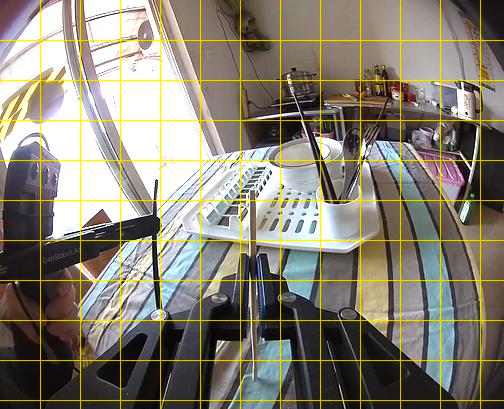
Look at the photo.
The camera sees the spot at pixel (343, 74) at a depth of 110 cm.
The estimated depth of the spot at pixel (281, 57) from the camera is 126 cm.
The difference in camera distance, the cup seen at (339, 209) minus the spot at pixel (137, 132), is -208 cm.
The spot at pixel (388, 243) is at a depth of 23 cm.
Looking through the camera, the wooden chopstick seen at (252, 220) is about 13 cm away.
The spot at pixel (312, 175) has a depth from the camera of 31 cm.
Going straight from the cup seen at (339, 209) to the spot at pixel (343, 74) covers 151 cm.
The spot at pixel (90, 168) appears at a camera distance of 77 cm.
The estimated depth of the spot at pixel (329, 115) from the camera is 107 cm.
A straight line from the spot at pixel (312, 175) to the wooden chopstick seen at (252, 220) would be 23 cm long.
